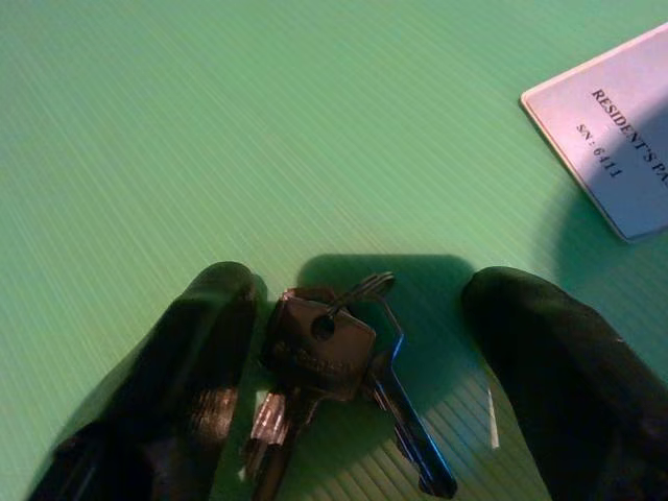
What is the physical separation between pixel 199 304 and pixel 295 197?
0.059 m

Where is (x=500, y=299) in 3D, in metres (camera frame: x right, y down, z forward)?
(0.033, 0.010, 0.087)

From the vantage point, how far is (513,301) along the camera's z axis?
0.269 ft

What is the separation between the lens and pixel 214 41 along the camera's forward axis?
0.158m

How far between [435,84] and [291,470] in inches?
4.68

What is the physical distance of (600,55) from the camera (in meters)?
0.127

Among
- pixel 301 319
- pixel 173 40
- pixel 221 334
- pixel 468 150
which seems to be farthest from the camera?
pixel 173 40

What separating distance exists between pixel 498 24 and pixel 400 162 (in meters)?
0.061

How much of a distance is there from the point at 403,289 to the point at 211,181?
7.0cm

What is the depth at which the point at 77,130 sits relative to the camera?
0.500 ft

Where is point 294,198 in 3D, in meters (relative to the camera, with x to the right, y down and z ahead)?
(-0.013, -0.015, 0.128)

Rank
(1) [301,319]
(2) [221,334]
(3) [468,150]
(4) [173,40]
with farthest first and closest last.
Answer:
1. (4) [173,40]
2. (3) [468,150]
3. (1) [301,319]
4. (2) [221,334]

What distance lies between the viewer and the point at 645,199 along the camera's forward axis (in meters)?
0.109

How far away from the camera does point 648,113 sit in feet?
0.385

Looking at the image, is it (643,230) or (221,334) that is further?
(643,230)

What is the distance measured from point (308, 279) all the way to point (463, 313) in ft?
0.137

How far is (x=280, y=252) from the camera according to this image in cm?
12.2

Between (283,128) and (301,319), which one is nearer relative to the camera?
(301,319)

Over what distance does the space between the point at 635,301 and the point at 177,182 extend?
134 mm

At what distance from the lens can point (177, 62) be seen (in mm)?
157

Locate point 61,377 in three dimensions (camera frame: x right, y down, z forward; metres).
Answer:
(-0.077, 0.035, 0.117)

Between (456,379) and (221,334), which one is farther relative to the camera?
(456,379)

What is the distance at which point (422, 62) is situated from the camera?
5.49 inches
